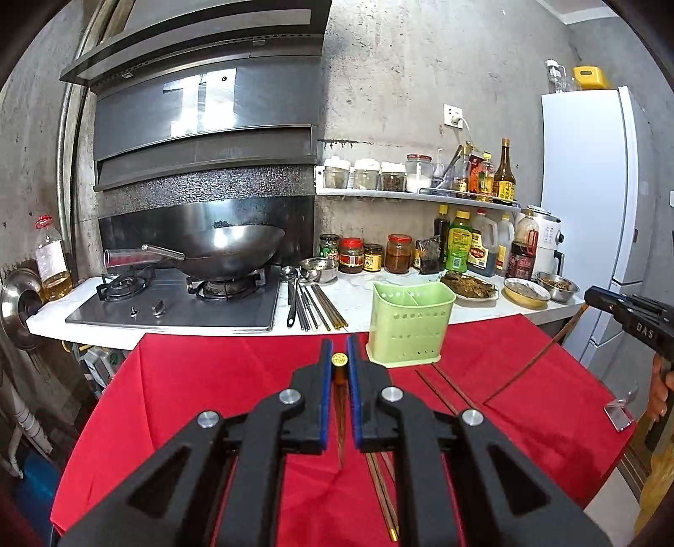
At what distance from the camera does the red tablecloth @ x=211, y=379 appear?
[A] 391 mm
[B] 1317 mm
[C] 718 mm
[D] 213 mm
A
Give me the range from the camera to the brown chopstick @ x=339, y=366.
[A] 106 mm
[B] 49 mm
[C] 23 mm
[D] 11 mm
A
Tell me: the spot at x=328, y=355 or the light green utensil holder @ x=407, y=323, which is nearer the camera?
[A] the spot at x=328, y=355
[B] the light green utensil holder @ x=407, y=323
A
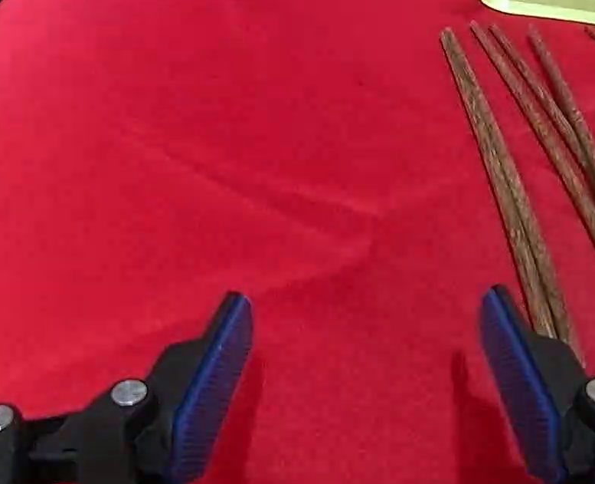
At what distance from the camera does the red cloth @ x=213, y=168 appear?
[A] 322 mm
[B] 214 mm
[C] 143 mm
B
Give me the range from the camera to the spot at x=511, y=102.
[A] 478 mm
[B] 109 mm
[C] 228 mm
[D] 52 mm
C
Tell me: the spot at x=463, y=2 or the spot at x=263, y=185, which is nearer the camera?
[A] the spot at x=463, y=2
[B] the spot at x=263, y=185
B
